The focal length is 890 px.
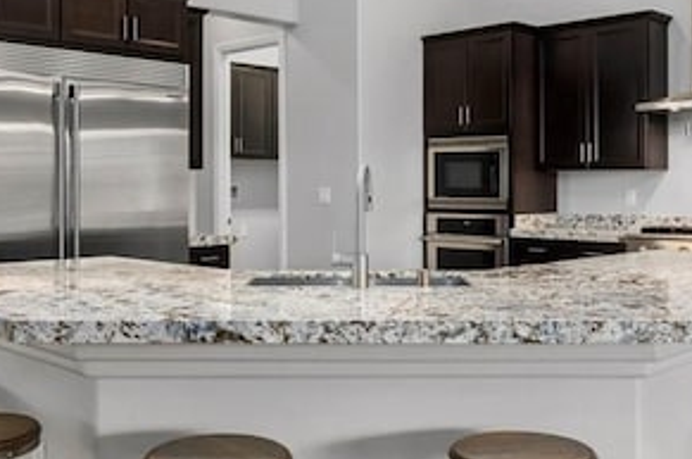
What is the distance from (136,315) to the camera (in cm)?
216

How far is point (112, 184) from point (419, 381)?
3.15m

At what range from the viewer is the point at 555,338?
205 cm

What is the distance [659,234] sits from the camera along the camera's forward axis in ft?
19.1

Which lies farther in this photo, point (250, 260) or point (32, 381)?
point (250, 260)

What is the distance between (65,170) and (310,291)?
8.95 ft

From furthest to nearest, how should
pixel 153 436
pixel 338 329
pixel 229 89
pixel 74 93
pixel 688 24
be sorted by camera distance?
pixel 229 89 → pixel 688 24 → pixel 74 93 → pixel 153 436 → pixel 338 329

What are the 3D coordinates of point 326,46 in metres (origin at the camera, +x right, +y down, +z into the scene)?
(-0.14, -1.39, 6.67)

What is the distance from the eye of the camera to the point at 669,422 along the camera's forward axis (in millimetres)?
2554

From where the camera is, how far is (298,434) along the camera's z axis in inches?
96.9

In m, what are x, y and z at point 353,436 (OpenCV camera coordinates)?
(0.02, 0.55, 2.46)

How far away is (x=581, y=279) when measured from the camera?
2904 mm

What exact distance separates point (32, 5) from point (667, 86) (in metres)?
4.14

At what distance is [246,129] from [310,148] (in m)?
1.45

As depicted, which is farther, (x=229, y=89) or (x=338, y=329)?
(x=229, y=89)

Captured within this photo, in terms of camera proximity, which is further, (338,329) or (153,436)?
(153,436)

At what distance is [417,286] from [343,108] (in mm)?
4084

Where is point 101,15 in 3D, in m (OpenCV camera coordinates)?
(-1.39, -1.22, 5.04)

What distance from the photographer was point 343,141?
263 inches

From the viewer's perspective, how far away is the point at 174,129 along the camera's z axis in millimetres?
5412

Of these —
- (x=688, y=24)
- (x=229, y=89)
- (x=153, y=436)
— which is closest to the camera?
(x=153, y=436)

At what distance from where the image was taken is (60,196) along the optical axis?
486 cm

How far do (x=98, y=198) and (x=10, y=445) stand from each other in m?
2.81
